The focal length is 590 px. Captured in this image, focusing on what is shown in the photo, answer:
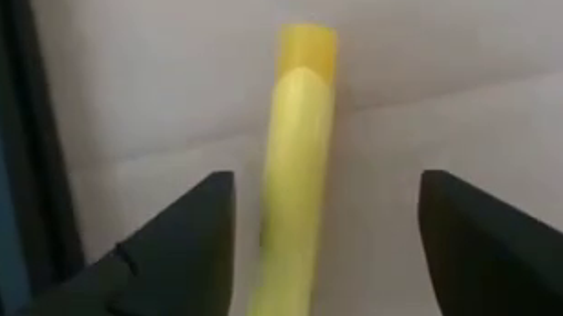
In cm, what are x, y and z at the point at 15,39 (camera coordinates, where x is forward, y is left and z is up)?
(11.3, 5.2, 2.3)

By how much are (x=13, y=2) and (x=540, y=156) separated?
104mm

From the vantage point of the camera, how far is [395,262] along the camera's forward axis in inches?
4.52

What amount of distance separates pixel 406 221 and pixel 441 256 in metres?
0.017

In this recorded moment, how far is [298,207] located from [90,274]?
4.4 cm

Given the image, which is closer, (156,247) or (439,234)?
(156,247)

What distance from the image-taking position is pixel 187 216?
3.38 inches

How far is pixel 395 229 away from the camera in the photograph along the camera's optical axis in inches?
4.49

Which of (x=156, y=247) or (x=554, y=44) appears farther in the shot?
(x=554, y=44)

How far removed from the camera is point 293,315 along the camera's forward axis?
10.8 cm

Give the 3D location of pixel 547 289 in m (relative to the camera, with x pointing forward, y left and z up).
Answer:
(0.067, -0.030, -0.014)

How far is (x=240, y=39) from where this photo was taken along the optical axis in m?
0.113

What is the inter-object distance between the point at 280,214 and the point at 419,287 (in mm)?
32

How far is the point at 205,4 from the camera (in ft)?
0.371

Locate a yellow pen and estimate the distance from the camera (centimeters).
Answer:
(291, 203), 10.5 centimeters

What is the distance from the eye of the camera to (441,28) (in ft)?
0.354

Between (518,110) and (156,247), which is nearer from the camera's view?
(156,247)

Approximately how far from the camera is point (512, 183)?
4.34 inches
